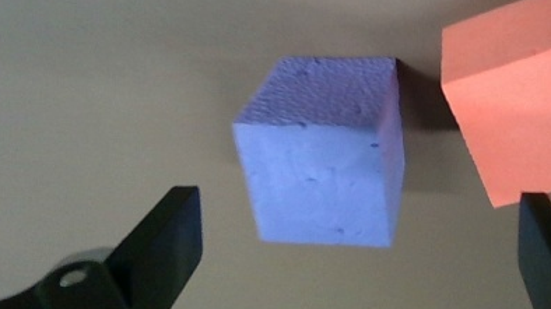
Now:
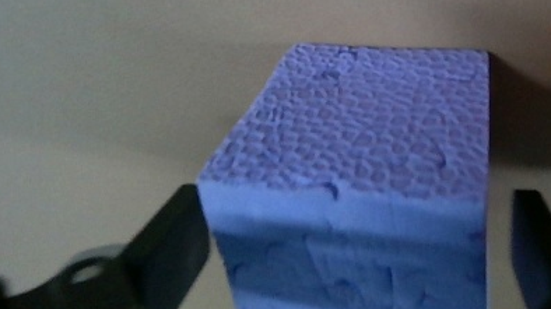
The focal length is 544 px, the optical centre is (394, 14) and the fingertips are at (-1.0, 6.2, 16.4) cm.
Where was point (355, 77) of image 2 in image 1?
[317, 74]
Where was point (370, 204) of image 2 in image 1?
[321, 131]
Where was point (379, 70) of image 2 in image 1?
[331, 70]
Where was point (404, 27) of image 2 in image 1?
[346, 45]
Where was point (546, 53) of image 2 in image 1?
[429, 58]
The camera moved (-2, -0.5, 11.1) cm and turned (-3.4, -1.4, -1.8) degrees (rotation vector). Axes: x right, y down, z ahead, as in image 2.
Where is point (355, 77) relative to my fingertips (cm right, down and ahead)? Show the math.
In image 1: (317, 74)
Lens distortion: small
With the camera's turn undone = (317, 74) rotated by (3.4, 1.4, 1.8) degrees = (330, 39)
Shift in y = 39 - 77 = -38 px
Pixels from centre = 39 - 14 = 25 px
Depth = (focal length * move down - pixels from centre * move ahead) / shift = (544 * (-0.5) - 25 * 11.1) / (-38) = (-272 - 277.5) / (-38) = -549.5 / (-38) = 14.5 cm
Right of the camera = (x - centre x) * depth / focal length = (355 - 394) * 14.5 / 544 = -1.0 cm
Down from the camera = (y - centre y) * depth / focal length = (77 - 14) * 14.5 / 544 = 1.7 cm
From the fingertips = (right, down, depth) - fingertips = (-1.0, 1.7, 14.5) - (-1.0, 6.2, 16.4) = (0.0, -4.5, -1.9) cm
Between the fingers? no
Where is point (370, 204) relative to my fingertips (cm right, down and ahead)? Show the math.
In image 1: (321, 131)
Lens distortion: small
With the camera's turn undone = (321, 131) rotated by (3.4, 1.4, 1.8) degrees = (332, 95)
Shift in y = 95 - 204 = -109 px
Pixels from centre = 95 - 14 = 81 px
Depth = (focal length * move down - pixels from centre * move ahead) / shift = (544 * (-0.5) - 81 * 11.1) / (-109) = (-272 - 899.1) / (-109) = -1171.1 / (-109) = 10.7 cm
Right of the camera = (x - centre x) * depth / focal length = (370 - 394) * 10.7 / 544 = -0.5 cm
Down from the camera = (y - centre y) * depth / focal length = (204 - 14) * 10.7 / 544 = 3.7 cm
From the fingertips = (right, down, depth) - fingertips = (-0.5, 3.7, 10.7) - (-1.0, 6.2, 16.4) = (0.5, -2.5, -5.7) cm
Between the fingers? no
